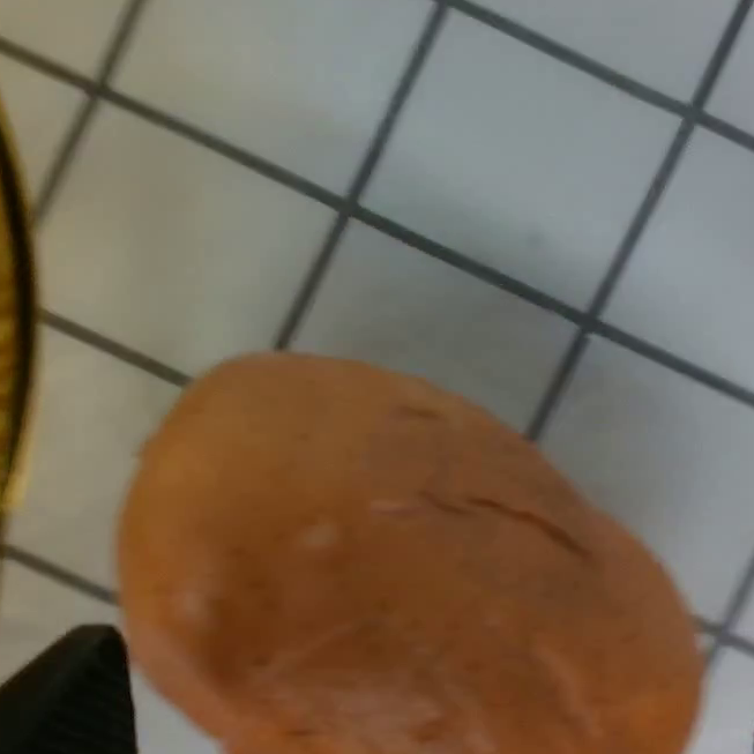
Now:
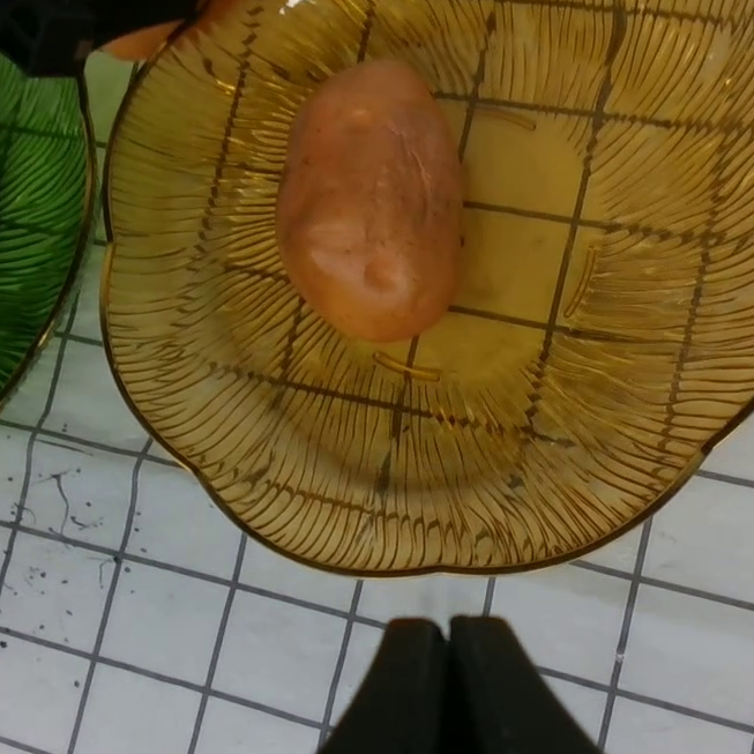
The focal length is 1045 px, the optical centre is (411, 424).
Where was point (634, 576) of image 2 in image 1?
out of view
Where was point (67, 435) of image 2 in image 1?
out of view
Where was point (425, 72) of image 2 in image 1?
out of view
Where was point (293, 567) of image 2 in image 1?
out of view
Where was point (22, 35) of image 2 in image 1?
out of view
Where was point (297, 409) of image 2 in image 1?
out of view
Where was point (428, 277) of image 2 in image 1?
out of view
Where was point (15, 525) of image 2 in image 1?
out of view
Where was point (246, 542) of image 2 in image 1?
out of view
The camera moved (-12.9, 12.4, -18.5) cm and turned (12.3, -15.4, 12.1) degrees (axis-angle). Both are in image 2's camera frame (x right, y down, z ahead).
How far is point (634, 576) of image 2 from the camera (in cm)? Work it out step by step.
Match in image 1: out of view, so can't triangulate
Estimated depth ≈ 36.4 cm
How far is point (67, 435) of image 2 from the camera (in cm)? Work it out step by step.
Match in image 1: out of view, so can't triangulate
Estimated depth ≈ 42.1 cm
